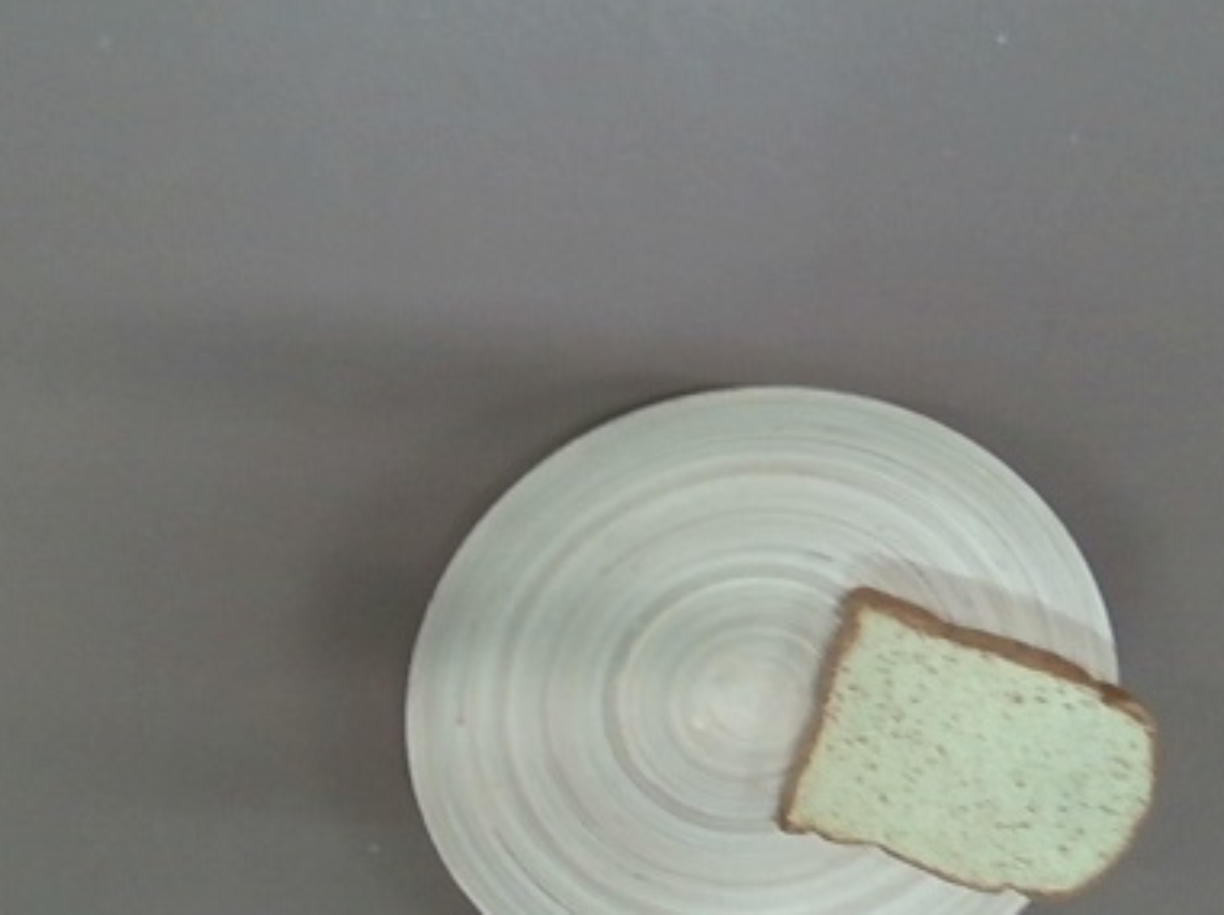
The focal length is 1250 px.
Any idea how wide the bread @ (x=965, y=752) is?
~13.9 centimetres.
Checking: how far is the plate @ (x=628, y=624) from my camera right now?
~53.5 centimetres.
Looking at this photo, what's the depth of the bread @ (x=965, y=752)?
~52.4 centimetres.
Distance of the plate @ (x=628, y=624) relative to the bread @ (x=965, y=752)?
~15.2 centimetres.
